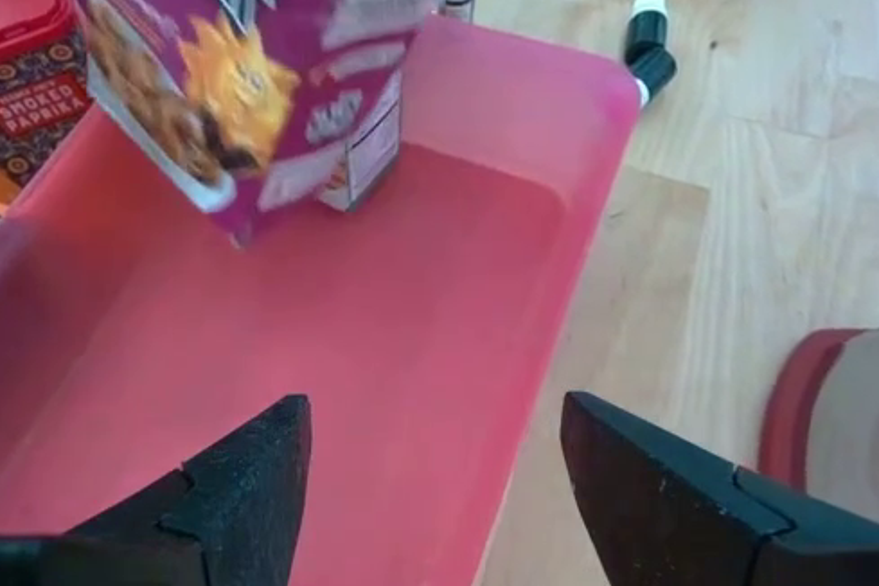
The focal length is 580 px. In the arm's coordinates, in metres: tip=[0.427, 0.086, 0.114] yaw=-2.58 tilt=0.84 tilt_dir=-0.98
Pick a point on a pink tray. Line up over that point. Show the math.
Pink tray: pixel (115, 333)
Where the gripper would land: (418, 513)
Error right in the image ≈ -0.127 m
Error up in the image ≈ 0.074 m
Image right, in the arm's axes = (cos(yaw), sin(yaw)) = (cos(-2.58), sin(-2.58)) = (-0.846, -0.533)
Image up, in the arm's axes = (-sin(yaw), cos(yaw)) = (0.533, -0.846)
Move = error right × image right + error up × image up = -0.127 × (-0.846, -0.533) + 0.074 × (0.533, -0.846) = (0.147, 0.005) m
Target = tip + move = (0.427, 0.086) + (0.147, 0.005) = (0.574, 0.091) m
Distance to move = √(0.147² + 0.005²) = 0.147 m
Lined up to begin with (within 0.02 m)? 0.147 ≥ 0.02, so no
